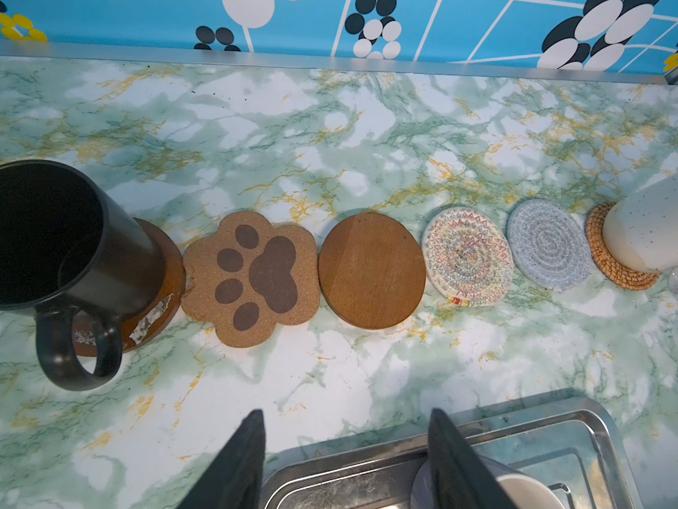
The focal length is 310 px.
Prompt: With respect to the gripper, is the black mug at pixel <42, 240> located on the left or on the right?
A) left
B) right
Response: A

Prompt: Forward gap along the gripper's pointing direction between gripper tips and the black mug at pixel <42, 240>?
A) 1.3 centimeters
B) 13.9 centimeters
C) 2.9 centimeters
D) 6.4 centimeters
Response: B

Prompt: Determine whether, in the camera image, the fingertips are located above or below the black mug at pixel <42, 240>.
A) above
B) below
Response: B

